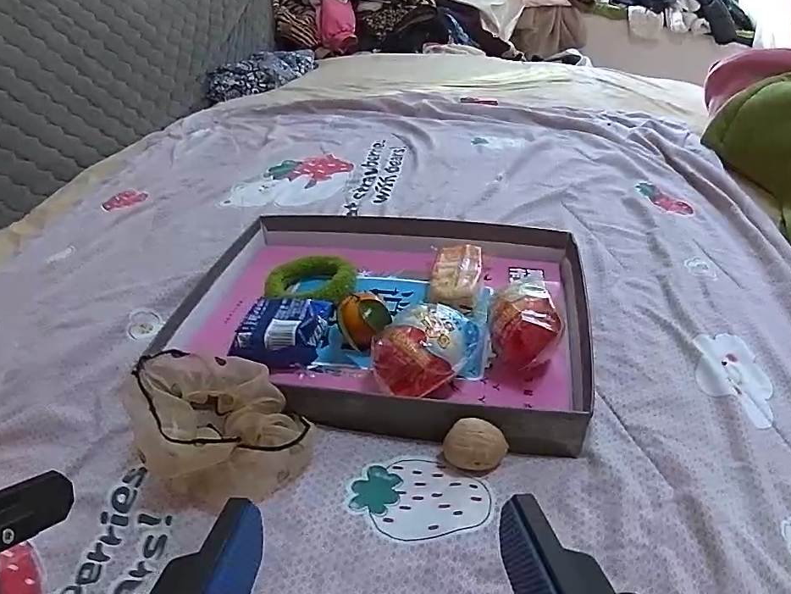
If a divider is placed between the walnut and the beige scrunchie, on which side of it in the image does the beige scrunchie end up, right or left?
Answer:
left
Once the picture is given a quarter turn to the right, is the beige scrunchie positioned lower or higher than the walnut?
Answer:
higher
